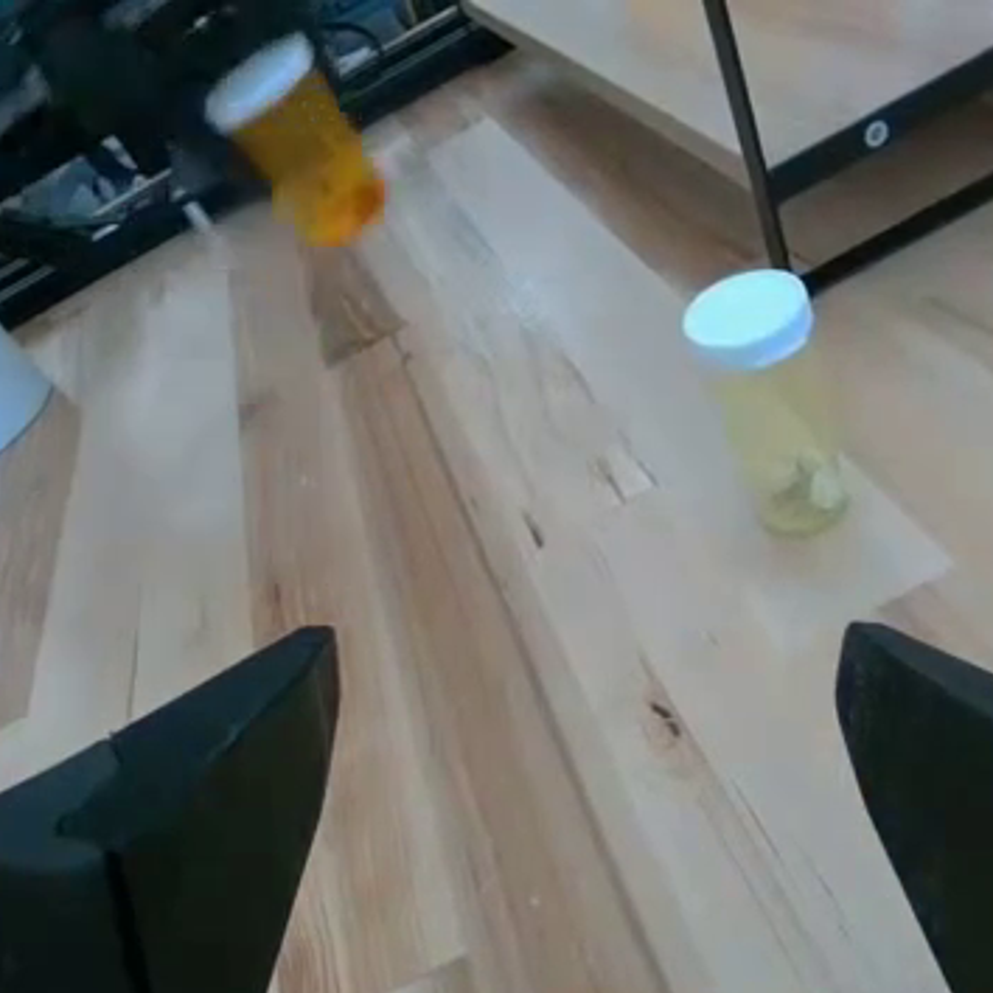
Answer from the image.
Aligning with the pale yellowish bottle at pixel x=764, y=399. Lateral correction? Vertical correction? Right 4.6 centimetres / up 0.7 centimetres.
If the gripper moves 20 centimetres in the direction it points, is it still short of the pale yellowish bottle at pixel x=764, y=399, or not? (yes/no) No.
